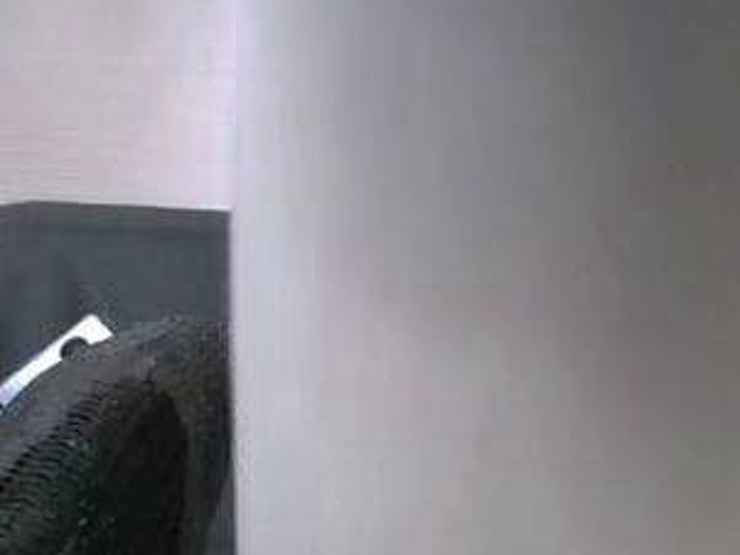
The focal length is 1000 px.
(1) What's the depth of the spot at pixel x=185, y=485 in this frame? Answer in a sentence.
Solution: I'd say 3 inches.
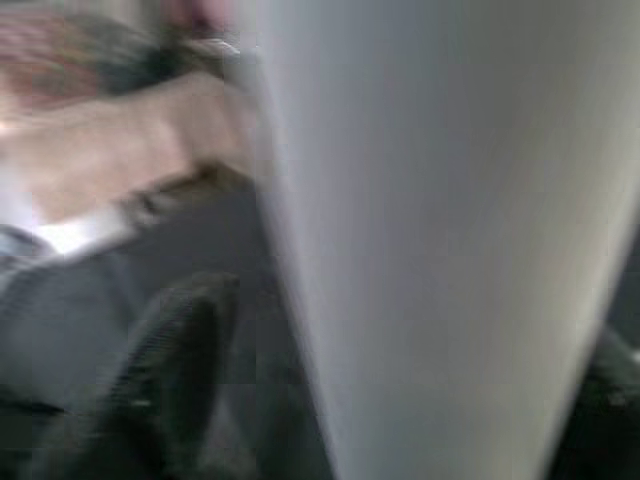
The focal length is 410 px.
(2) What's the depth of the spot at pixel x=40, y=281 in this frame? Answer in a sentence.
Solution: I'd say 14 inches.
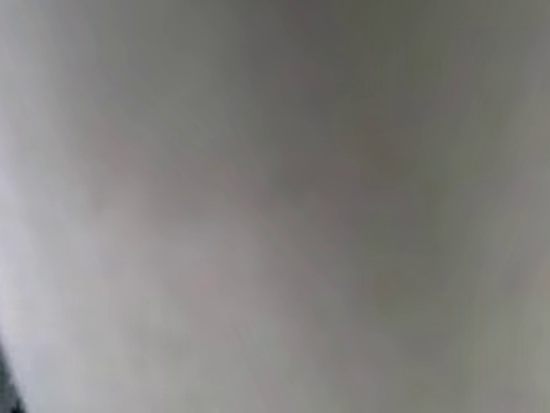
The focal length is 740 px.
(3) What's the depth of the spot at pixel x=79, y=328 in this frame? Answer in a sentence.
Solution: I'd say 2 inches.
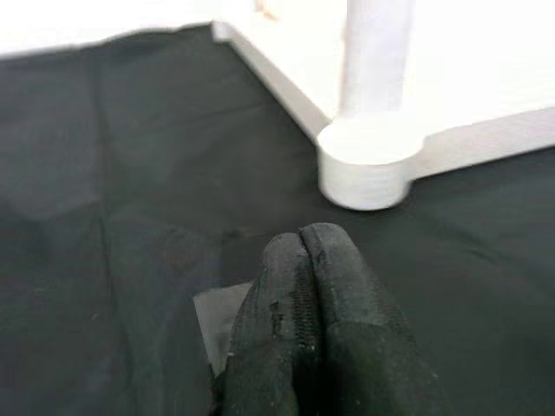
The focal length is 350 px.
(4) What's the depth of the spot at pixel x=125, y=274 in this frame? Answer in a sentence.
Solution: I'd say 7 inches.
